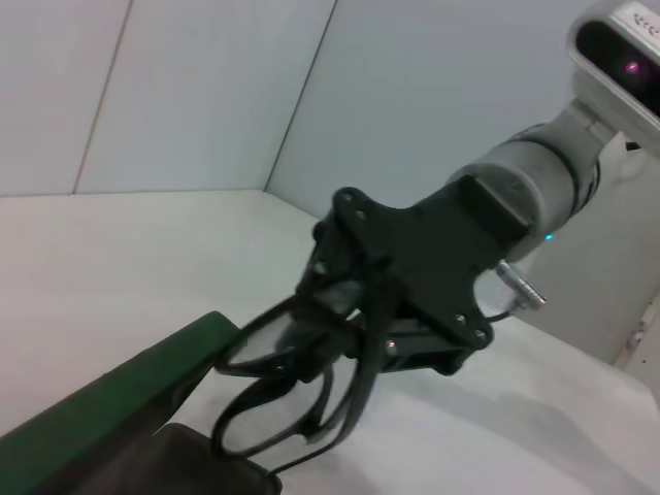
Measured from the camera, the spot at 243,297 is 54 cm away.
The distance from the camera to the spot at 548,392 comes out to 62 cm.
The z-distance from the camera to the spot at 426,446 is 43 cm.
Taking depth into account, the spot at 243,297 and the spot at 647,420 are 44 cm apart.
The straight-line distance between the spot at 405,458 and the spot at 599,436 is 26 cm.
